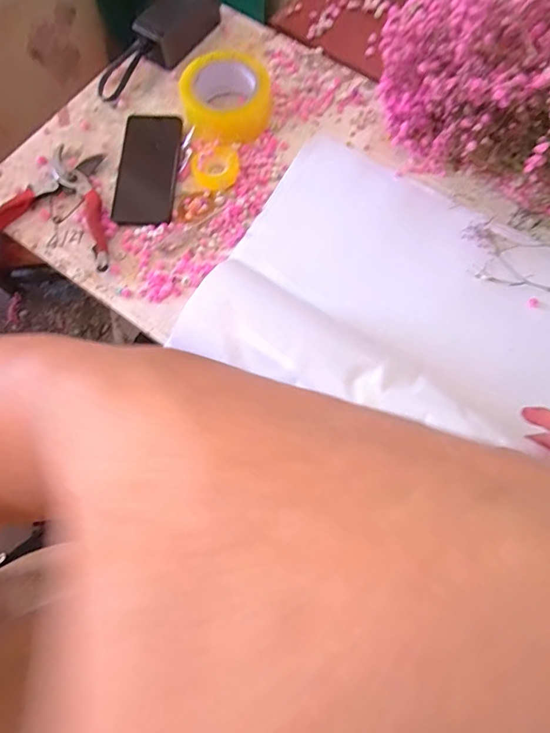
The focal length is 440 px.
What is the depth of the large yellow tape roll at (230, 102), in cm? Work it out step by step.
Edges: (179, 97), (272, 97)
True size ≈ 12.2 cm
Size in the image = 272 - 179 = 93 px
Distance from the camera = focal length × true size / size in the image = 440 × 12.2 / 93 = 57.7 cm
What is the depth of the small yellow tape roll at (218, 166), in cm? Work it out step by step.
Edges: (190, 169), (239, 169)
True size ≈ 6.2 cm
Size in the image = 239 - 190 = 49 px
Distance from the camera = focal length × true size / size in the image = 440 × 6.2 / 49 = 55.7 cm
